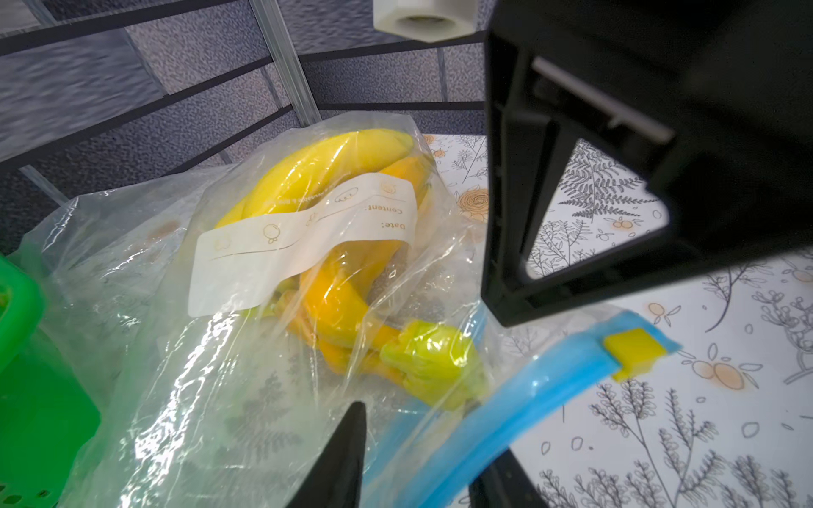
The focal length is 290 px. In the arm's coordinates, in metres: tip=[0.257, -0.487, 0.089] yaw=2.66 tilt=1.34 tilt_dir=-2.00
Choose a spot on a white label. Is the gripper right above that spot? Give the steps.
White label: at (303, 237)
Going straight down, the gripper lands at: (441, 478)
Gap right in the picture ≈ -0.058 m
Gap up in the picture ≈ 0.085 m
Picture right, in the arm's axes = (cos(yaw), sin(yaw)) = (cos(2.66), sin(2.66)) = (-0.886, 0.463)
Picture up, in the arm's axes = (-sin(yaw), cos(yaw)) = (-0.463, -0.886)
Move = gap right × picture right + gap up × picture up = -0.058 × (-0.886, 0.463) + 0.085 × (-0.463, -0.886) = (0.012, -0.102) m
Goal = tip + move = (0.257, -0.487) + (0.012, -0.102) = (0.269, -0.589) m
Distance to move = √(0.012² + (-0.102)²) = 0.103 m
Lined up (within 0.02 m)? 0.103 ≥ 0.02, so no
